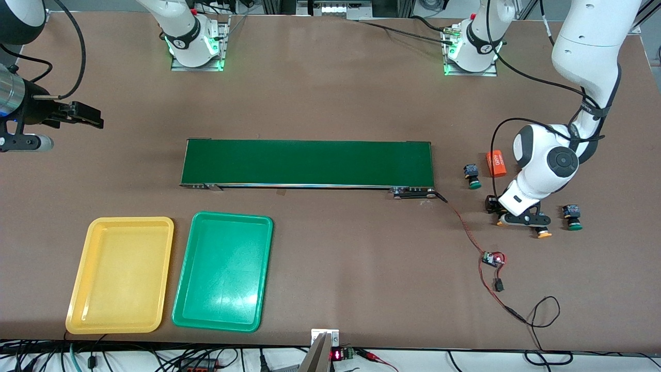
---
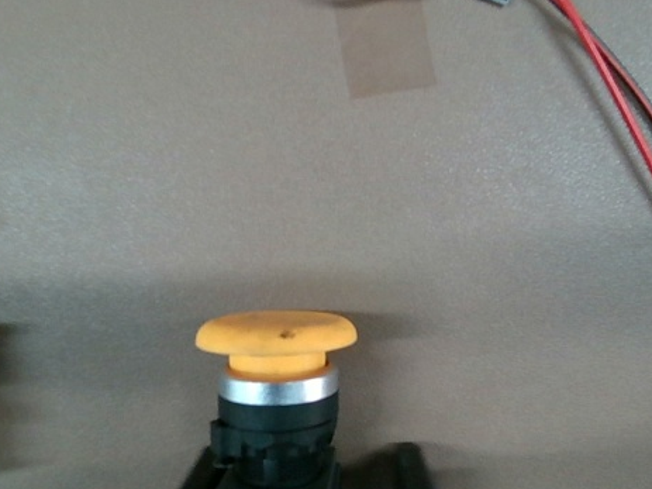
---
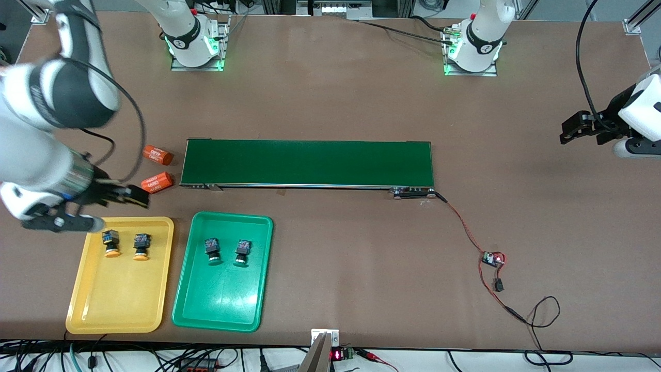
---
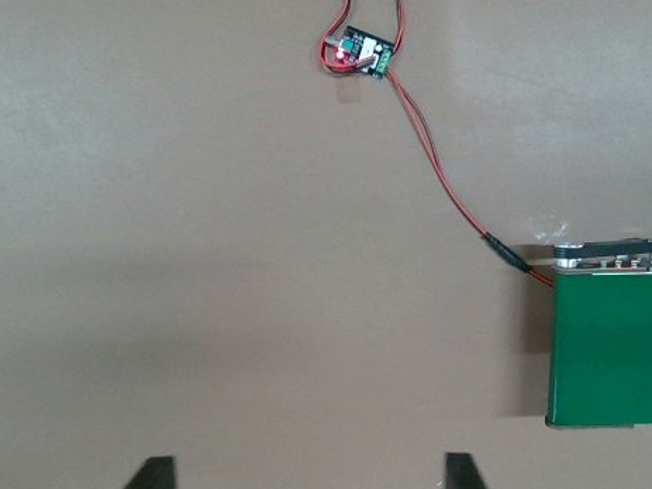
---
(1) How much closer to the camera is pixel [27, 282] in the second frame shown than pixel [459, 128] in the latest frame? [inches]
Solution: 15.1 inches
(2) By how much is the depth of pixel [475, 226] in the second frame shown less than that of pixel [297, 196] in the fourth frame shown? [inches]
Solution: 16.1 inches
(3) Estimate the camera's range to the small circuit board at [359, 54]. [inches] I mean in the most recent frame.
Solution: 20.7 inches
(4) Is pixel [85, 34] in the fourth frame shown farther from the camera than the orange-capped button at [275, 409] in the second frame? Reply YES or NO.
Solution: YES
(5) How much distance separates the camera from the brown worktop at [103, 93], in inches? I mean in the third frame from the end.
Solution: 6.1 inches
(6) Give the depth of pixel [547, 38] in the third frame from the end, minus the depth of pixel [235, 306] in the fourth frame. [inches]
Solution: -16.9 inches
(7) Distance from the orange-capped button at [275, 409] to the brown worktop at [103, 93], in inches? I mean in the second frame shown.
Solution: 3.9 inches
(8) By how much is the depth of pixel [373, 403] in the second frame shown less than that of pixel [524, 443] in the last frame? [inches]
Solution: 17.1 inches
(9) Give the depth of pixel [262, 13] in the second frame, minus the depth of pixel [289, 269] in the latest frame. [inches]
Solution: -16.4 inches
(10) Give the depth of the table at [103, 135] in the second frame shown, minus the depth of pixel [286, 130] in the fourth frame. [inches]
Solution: -15.5 inches
